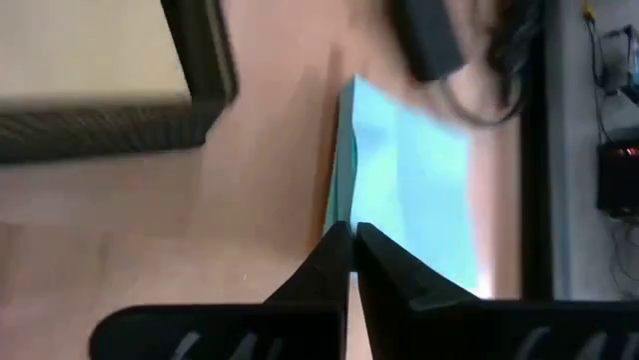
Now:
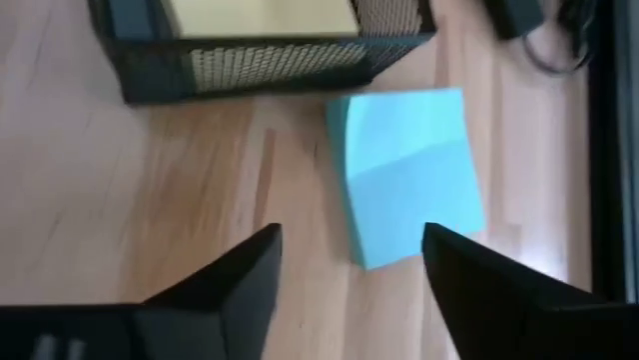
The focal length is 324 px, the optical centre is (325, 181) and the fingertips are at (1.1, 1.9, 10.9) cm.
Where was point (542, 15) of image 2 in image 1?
[462, 57]
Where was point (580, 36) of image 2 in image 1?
[510, 81]
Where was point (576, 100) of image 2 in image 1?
[506, 156]
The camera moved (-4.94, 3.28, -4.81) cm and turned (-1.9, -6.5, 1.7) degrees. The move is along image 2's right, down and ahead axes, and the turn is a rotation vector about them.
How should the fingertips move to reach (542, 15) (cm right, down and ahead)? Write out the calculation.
Match in image 1: (462, 57)
Lens distortion: small
Without the rotation = (462, 57) rotated by (1.9, 6.5, -1.7) degrees = (506, 32)
Disparity in x = 506 − 542 = -36 px
Pixels from centre = 506 − 325 = 181 px
Depth = (focal length × move right − pixels from centre × move ahead) ÷ disparity = (324 × (-4.94) − 181 × (-4.81)) ÷ (-36) = (-1600.56 − (-870.61)) ÷ (-36) = -729.95 ÷ (-36) = 20.3 cm
Right of the camera ≈ 13.9 cm
Down from the camera ≈ -10.6 cm
From the fingertips = (right, down, depth) − fingertips = (13.9, -10.6, 20.3) − (1.1, 1.9, 10.9) = (12.8, -12.5, 9.4) cm
Would closing now pinch that exact spot? no
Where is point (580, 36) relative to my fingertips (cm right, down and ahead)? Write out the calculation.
Match in image 1: (510, 81)
Lens distortion: small, but the parallax is too slight for a reliable depth
Depth by eye ≈ 22.4 cm
Right of the camera ≈ 17.9 cm
Down from the camera ≈ -10.2 cm
From the fingertips = (right, down, depth) − fingertips = (17.9, -10.2, 22.4) − (1.1, 1.9, 10.9) = (16.8, -12.1, 11.5) cm
Would closing now pinch that exact spot? no
